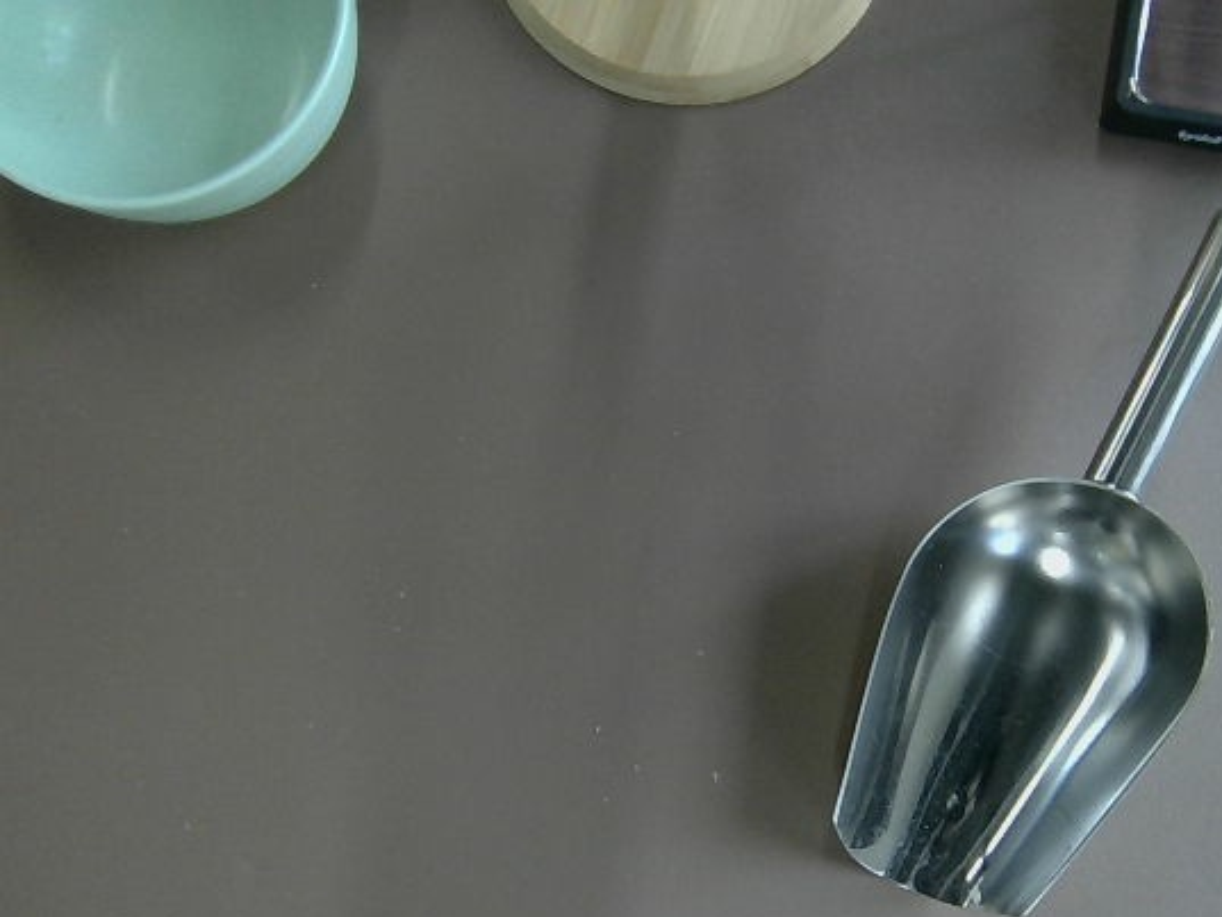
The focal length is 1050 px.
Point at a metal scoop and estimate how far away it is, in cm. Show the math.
Position in the image: (1043, 638)
Endpoints: (976, 499), (1206, 614)
Size in the image = √((1206 − 976)² + (614 − 499)²) = 257 px
Physical size ≈ 7.8 cm
Depth = focal length × physical size ÷ size in the image = 1050 × 7.8 ÷ 257 = 31.9 cm
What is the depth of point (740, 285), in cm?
37.3
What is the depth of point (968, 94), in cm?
37.9
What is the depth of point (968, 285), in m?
0.373
